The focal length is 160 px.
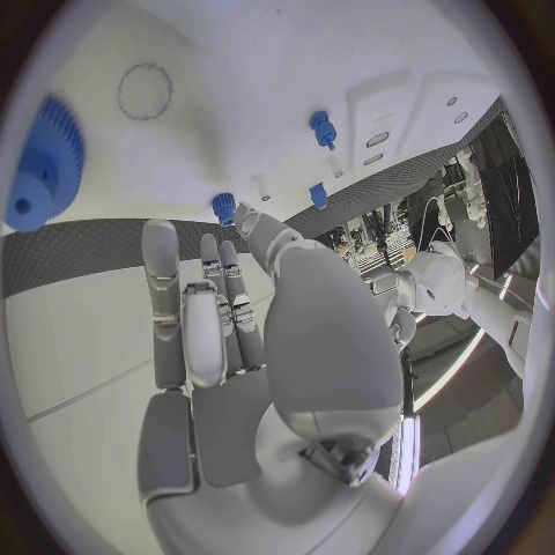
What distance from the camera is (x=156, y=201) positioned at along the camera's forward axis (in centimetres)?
10.2

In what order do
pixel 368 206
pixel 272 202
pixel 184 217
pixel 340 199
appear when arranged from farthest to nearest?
pixel 368 206 → pixel 340 199 → pixel 272 202 → pixel 184 217

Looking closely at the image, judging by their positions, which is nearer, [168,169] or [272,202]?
[168,169]

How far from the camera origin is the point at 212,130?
2.76 inches

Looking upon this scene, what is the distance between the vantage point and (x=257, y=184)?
0.457ft

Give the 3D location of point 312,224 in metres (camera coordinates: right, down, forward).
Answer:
(0.113, -0.120, 0.421)

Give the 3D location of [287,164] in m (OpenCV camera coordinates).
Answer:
(0.014, -0.085, 0.131)

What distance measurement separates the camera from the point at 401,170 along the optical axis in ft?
0.696

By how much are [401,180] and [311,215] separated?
241mm

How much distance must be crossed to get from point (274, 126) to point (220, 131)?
36 mm

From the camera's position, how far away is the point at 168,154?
0.070 meters

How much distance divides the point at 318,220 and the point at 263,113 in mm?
355

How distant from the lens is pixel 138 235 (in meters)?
0.132

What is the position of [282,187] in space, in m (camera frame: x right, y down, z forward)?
(0.012, -0.085, 0.171)

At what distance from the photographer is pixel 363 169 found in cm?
16.8

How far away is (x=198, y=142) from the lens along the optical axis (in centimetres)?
7.4

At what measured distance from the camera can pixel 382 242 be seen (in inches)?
24.48

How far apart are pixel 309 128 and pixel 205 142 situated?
0.074 m

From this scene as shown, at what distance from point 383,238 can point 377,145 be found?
2.136ft

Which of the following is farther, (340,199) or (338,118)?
(340,199)

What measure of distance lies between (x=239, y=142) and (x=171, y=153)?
0.044m

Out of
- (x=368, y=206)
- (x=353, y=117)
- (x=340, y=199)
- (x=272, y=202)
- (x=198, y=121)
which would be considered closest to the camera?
(x=198, y=121)

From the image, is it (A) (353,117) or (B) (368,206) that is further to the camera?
(B) (368,206)
